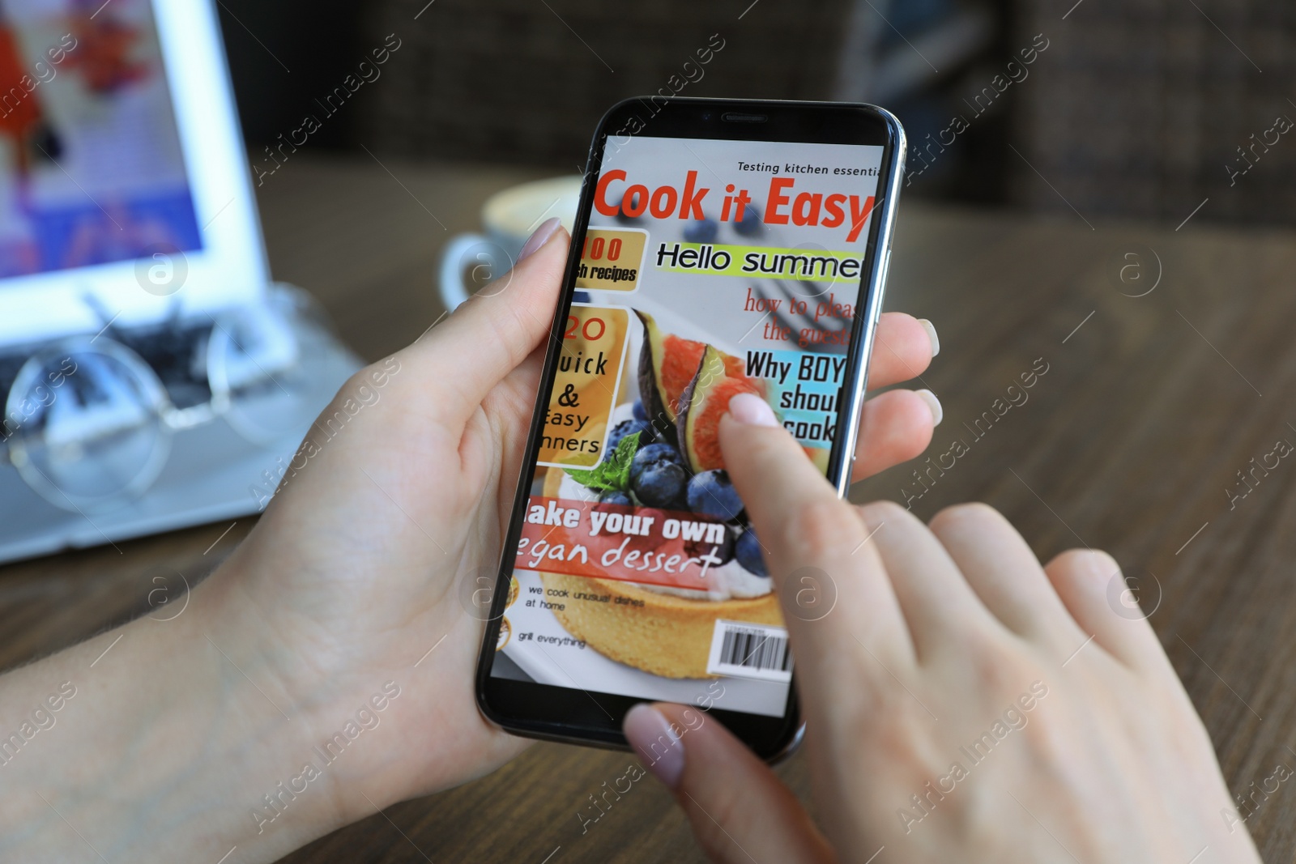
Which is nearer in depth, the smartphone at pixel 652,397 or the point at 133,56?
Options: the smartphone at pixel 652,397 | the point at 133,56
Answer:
the smartphone at pixel 652,397
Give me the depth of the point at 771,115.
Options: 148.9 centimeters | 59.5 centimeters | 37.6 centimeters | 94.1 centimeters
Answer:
37.6 centimeters
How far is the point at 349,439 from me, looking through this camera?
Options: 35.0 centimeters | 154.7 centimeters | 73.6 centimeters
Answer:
35.0 centimeters
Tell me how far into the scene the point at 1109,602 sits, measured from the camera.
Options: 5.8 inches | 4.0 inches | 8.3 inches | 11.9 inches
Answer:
11.9 inches
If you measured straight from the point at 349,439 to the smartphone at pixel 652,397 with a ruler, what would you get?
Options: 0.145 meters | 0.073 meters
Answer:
0.073 meters
